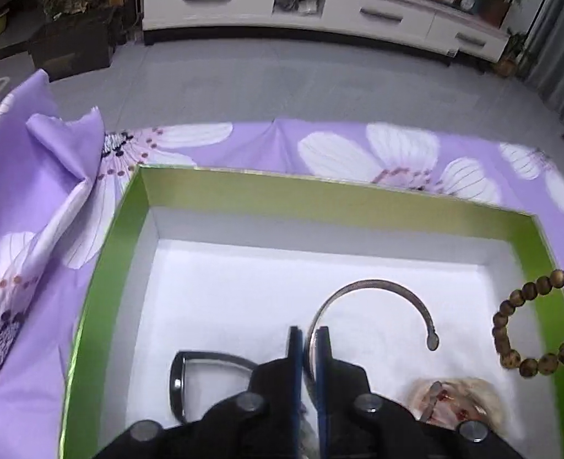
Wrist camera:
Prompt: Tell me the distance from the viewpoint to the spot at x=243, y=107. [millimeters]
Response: ~1104 millimetres

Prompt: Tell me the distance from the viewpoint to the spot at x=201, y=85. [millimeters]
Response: ~1172 millimetres

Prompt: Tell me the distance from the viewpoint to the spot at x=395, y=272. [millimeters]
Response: ~239 millimetres

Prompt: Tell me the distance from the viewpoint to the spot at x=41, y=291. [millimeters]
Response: ~194 millimetres

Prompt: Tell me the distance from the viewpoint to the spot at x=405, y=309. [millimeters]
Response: ~222 millimetres

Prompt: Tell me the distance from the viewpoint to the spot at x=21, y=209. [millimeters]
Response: ~216 millimetres

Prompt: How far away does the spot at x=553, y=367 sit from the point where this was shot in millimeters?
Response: ~115 millimetres

